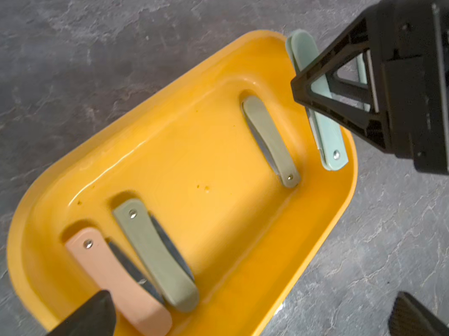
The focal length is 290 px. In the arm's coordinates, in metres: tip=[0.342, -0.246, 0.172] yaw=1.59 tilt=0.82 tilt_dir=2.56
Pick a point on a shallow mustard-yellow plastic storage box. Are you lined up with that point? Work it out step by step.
Shallow mustard-yellow plastic storage box: at (178, 153)
Going straight down, the gripper lands at: (149, 247)
Error right in the picture ≈ 0.022 m
Error up in the picture ≈ 0.072 m
Picture right, in the arm's axes = (cos(yaw), sin(yaw)) = (cos(1.59), sin(1.59)) = (-0.019, 1.000)
Picture up, in the arm's axes = (-sin(yaw), cos(yaw)) = (-1.000, -0.019)
Move = error right × picture right + error up × picture up = 0.022 × (-0.019, 1.000) + 0.072 × (-1.000, -0.019) = (-0.072, 0.021) m
Target = tip + move = (0.342, -0.246) + (-0.072, 0.021) = (0.270, -0.225) m
Length of the move = √((-0.072)² + 0.021²) = 0.075 m
Lined up (within 0.02 m)? 0.075 ≥ 0.02, so no
